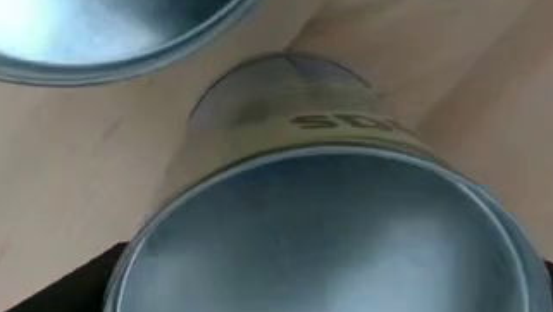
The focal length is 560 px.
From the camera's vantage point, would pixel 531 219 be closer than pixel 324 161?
No

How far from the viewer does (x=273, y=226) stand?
0.077 meters

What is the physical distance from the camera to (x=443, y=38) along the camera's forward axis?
0.535 feet

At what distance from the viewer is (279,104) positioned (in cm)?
9.8

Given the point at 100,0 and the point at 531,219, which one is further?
the point at 531,219

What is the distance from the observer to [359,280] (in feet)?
0.263

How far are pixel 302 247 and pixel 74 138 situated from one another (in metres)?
0.110

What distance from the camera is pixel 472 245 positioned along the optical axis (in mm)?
79

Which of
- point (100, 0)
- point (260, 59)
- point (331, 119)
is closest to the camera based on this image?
point (100, 0)

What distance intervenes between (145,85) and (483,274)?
0.370ft

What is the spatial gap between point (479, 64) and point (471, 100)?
0.43 inches

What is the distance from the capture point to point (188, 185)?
0.241 ft

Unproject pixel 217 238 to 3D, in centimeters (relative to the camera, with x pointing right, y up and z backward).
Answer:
(-0.8, -1.1, -7.7)

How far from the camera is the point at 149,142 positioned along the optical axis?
16.7 centimetres

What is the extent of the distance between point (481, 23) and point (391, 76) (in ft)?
0.096

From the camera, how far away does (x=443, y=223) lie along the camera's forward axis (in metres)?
0.078

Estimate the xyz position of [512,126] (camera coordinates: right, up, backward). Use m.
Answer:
(0.072, 0.009, -0.172)

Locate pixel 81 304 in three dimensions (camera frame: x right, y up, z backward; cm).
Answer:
(-2.7, -2.1, -7.7)

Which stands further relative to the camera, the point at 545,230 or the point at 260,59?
the point at 545,230

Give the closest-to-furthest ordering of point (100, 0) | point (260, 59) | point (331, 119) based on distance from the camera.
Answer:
point (100, 0) → point (331, 119) → point (260, 59)

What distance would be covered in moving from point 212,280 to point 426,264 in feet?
0.100

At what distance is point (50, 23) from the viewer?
64 mm
